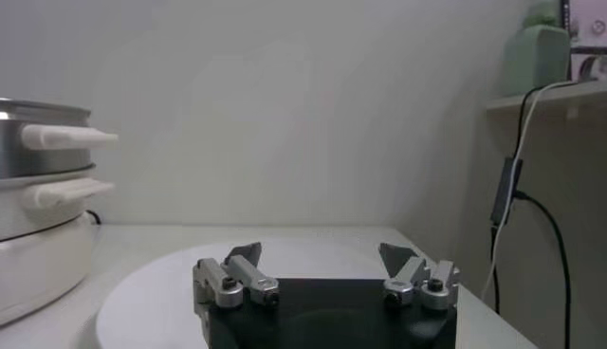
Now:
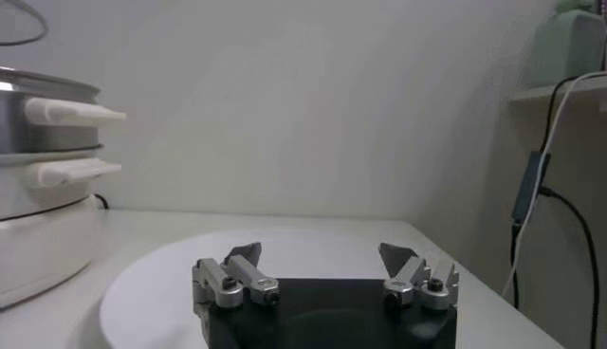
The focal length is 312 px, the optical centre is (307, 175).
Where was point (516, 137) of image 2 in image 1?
[492, 143]
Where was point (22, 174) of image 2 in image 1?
[19, 197]
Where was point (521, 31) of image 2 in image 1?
[492, 44]
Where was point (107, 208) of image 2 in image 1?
[100, 223]
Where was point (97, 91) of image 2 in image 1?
[88, 113]
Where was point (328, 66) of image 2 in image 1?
[312, 80]
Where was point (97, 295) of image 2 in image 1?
[92, 309]
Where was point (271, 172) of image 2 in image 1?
[260, 183]
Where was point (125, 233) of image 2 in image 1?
[118, 248]
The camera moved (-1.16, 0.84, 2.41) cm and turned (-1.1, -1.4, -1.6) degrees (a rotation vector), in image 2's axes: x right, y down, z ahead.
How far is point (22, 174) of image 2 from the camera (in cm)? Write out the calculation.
Same point in image 1: (19, 197)
Lens distortion: small
With the camera's turn undone = (19, 197) rotated by (1.1, 1.4, 1.6) degrees = (33, 183)
Parallax in x = 33 - 22 = 11 px
Pixels from centre = 33 - 307 = -274 px
Depth = (focal length * move right - pixels from centre * move ahead) / parallax = (312 * (-1.16) - (-274) * 2.41) / 11 = (-361.92 - (-660.34)) / 11 = 298.42 / 11 = 27.1 cm
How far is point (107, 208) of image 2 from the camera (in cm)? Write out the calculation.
Same point in image 1: (100, 223)
Lens distortion: small
With the camera's turn undone = (100, 223) rotated by (1.1, 1.4, 1.6) degrees = (110, 211)
Parallax in x = 110 - 107 = 3 px, too small to triangulate
Estimated depth ≈ 64.4 cm
